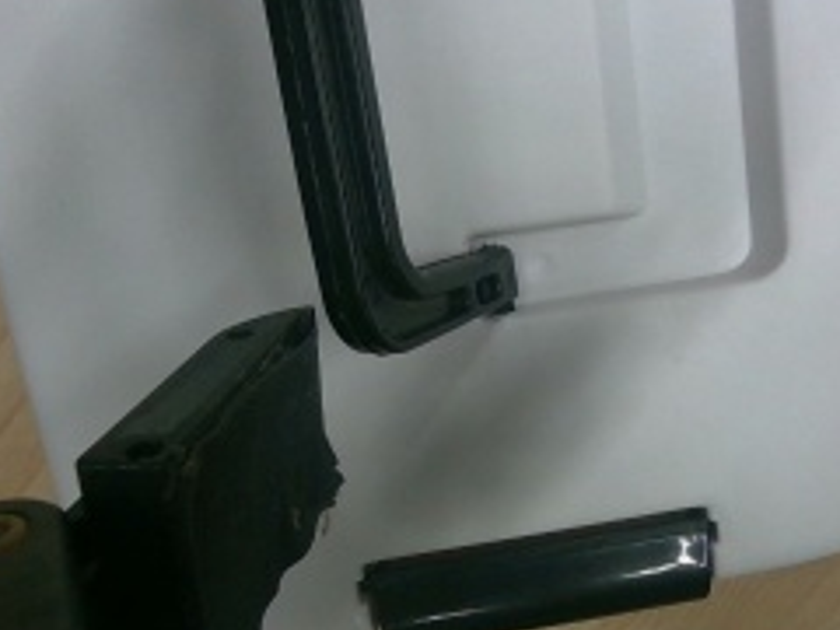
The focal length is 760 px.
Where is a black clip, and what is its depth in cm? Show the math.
Pixel: (544, 579)
Opposite edges: (369, 610), (710, 551)
Apparent size = √((710 - 369)² + (610 - 551)²) = 346 px
True size ≈ 6.8 cm
Distance = focal length × true size / apparent size = 760 × 6.8 / 346 = 14.9 cm
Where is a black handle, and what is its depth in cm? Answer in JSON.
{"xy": [341, 138], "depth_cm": 9.5}
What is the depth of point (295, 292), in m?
0.137
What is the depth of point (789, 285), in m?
0.145
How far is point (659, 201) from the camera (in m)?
0.143
